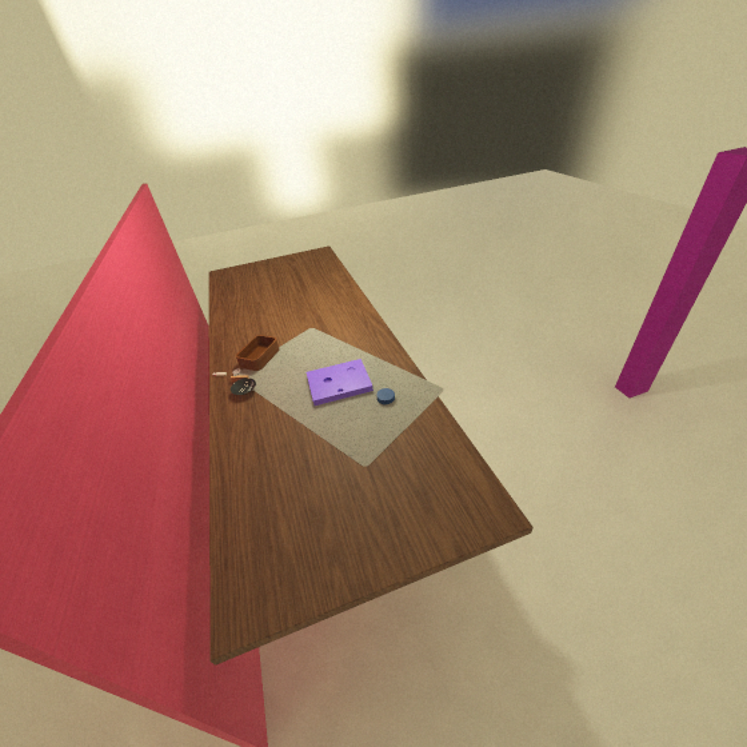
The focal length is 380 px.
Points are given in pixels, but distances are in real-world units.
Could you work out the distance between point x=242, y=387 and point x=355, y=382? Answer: 0.37 metres
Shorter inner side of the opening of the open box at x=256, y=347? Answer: 0.08 metres
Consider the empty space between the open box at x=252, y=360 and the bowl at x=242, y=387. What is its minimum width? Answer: 0.06 metres
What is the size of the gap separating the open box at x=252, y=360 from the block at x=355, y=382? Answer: 0.17 metres
